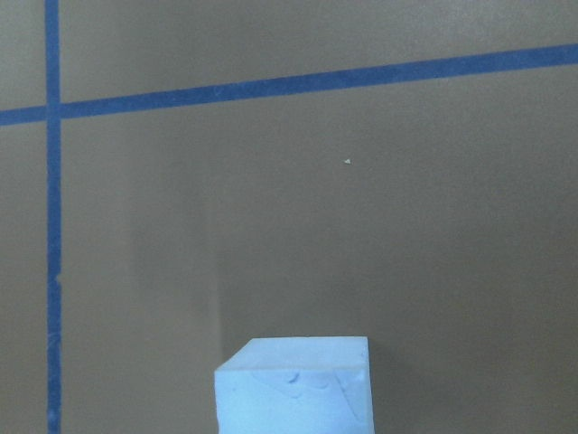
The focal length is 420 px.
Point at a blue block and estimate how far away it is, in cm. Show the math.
Pixel: (284, 384)
Opposite edges: (215, 385), (369, 385)
Size in the image = 369 - 215 = 154 px
Physical size ≈ 6.2 cm
Distance = focal length · physical size / size in the image = 420 · 6.2 / 154 = 16.9 cm
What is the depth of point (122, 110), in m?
0.25
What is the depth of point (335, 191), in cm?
22.3
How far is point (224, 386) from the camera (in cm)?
16.9
